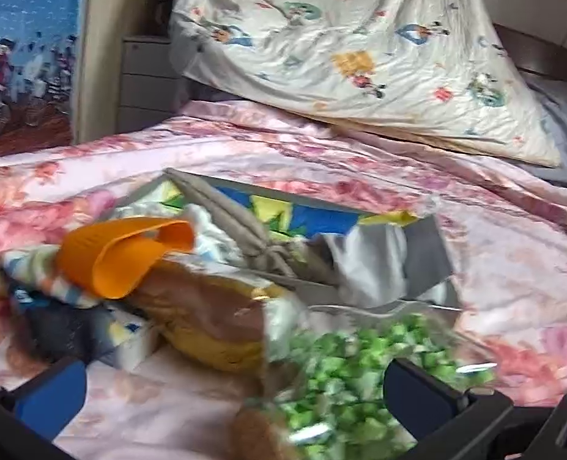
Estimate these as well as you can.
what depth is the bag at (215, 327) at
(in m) 0.250 metres
